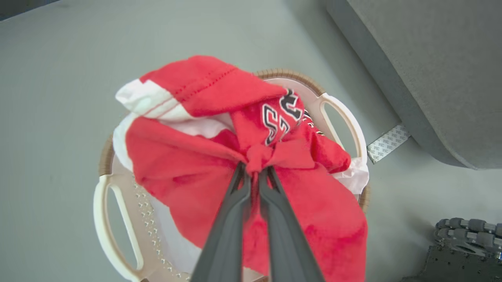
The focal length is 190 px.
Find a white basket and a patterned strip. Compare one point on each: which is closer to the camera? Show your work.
White basket: at (100, 223), depth: about 18.1 cm
Patterned strip: at (388, 142), depth: about 43.2 cm
Depths: 18.1 < 43.2
Closer: white basket
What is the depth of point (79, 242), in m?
0.314
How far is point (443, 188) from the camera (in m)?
0.425
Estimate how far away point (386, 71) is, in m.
0.365
